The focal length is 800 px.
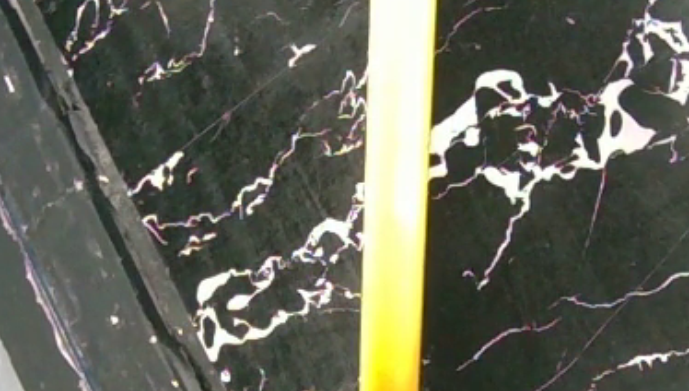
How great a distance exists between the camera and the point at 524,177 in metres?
0.327

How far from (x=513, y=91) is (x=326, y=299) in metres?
0.132

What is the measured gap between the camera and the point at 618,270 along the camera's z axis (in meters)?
0.310

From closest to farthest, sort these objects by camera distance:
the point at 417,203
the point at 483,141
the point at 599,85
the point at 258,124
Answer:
the point at 417,203 < the point at 599,85 < the point at 483,141 < the point at 258,124

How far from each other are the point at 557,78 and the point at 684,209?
0.071 metres

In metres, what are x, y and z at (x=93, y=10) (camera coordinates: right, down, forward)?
(-0.130, -0.095, 0.441)

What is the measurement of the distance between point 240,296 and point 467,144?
0.476ft

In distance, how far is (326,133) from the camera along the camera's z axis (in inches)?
14.73

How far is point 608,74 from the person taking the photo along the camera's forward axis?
1.007 feet

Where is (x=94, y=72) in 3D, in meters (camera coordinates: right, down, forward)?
(-0.132, -0.064, 0.445)

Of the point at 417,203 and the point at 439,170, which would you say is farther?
the point at 439,170

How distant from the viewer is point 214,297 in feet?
1.372

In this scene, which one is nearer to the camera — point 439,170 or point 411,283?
point 411,283

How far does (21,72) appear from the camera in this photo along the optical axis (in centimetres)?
47.7

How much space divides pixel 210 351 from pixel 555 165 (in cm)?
20.9

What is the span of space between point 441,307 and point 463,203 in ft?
0.155

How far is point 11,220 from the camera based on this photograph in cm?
49.0

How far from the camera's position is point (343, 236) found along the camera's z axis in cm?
37.4

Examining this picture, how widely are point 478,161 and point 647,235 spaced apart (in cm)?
7.6

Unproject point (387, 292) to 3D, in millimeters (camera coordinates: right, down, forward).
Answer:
(5, 10, 81)

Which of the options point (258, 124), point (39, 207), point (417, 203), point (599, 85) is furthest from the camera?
point (39, 207)

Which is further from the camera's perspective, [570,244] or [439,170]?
[439,170]

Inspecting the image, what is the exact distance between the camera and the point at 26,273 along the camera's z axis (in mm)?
490
